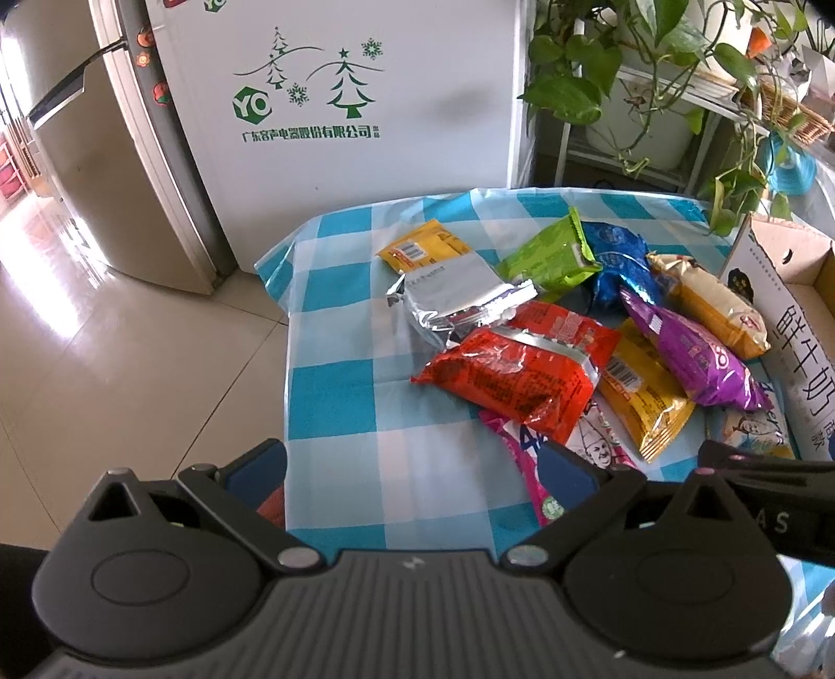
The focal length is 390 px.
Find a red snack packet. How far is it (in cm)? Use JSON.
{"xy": [537, 375], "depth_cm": 19.7}
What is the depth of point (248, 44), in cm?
33.5
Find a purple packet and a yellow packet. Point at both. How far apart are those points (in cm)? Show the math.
Purple packet: at (711, 375), depth ~ 16.8 cm
Yellow packet: at (430, 244), depth ~ 31.0 cm
Gap across the image ~ 18.1 cm
Depth gap = 31.0 - 16.8 = 14.2 cm
Straight-line distance = sqrt(gap across the image**2 + depth gap**2) = sqrt(18.1**2 + 14.2**2) = 23.0 cm
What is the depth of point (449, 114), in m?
0.356
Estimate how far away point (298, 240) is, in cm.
37.3
